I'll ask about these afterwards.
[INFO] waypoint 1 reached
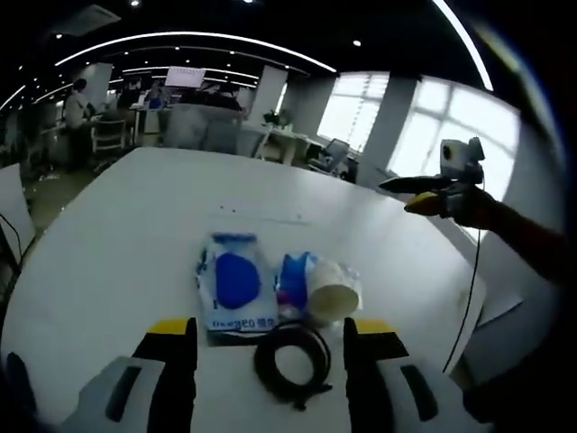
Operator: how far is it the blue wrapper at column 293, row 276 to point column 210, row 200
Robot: 0.308 m
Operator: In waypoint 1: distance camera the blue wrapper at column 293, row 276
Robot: 0.329 m
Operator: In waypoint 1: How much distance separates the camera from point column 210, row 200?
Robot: 0.487 m
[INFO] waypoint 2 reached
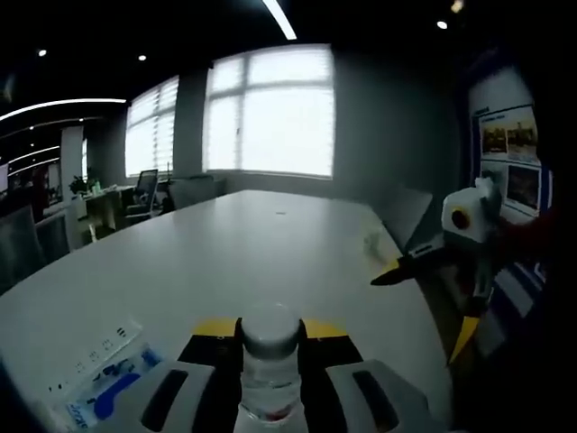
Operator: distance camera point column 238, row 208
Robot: 1.074 m
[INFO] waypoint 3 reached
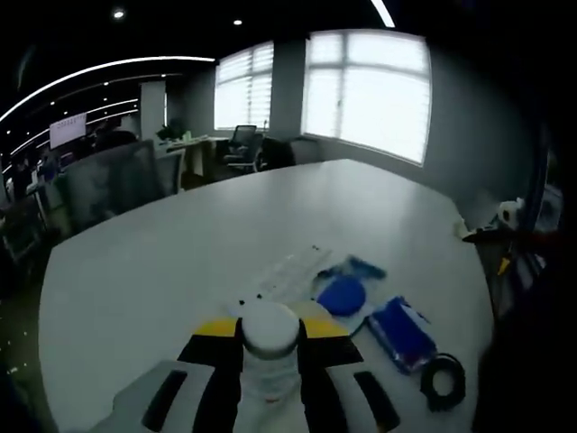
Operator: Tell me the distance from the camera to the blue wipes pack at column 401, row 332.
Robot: 0.226 m
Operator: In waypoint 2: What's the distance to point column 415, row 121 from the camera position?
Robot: 1.366 m
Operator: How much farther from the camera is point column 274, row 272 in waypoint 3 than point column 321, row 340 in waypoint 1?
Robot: 0.126 m
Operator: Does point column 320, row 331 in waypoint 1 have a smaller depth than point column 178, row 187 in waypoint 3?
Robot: Yes
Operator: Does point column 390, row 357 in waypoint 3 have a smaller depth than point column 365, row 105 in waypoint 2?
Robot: Yes
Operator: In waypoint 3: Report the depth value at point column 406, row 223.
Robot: 0.576 m
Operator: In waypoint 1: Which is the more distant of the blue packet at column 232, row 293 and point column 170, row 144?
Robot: Point column 170, row 144
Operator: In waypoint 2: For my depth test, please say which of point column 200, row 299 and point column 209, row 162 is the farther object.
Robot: Point column 209, row 162
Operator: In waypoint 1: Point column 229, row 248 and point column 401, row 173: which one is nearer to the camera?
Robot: Point column 229, row 248
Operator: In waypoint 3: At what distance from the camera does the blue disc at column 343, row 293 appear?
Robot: 0.312 m
